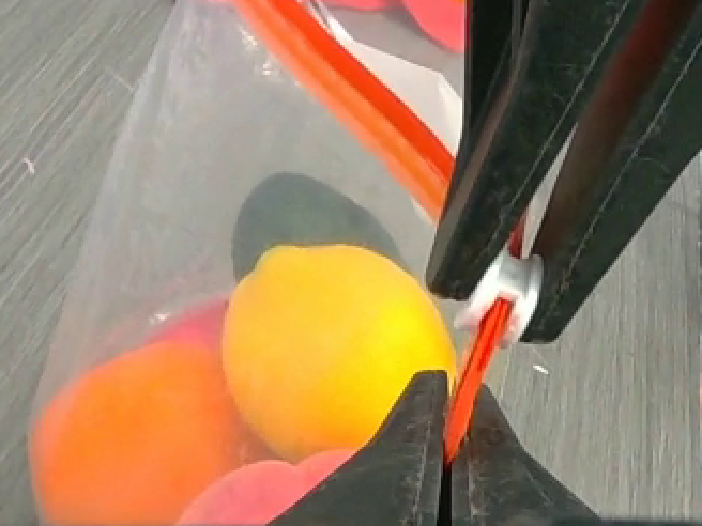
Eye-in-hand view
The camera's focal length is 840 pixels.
- which is deeper pixel x=450, y=426 or pixel x=563, y=377
Tell me briefly.
- It would be pixel x=563, y=377.
- which is deeper pixel x=589, y=110 or pixel x=688, y=432
Tell me briefly.
- It would be pixel x=688, y=432.
- which is deeper pixel x=478, y=172 or pixel x=655, y=516
Tell me briefly.
- It would be pixel x=655, y=516.
- I want to know how far pixel x=482, y=422 is from the camera. Tell me briefly.
- It's about 115mm away.
- Please compute the straight-line distance between pixel x=478, y=172 and pixel x=482, y=422. Tell me briefly.
- Somewhere around 35mm.
- What's the spatial distance between pixel x=688, y=432 and pixel x=589, y=110? Tell me briefly.
- About 365mm.
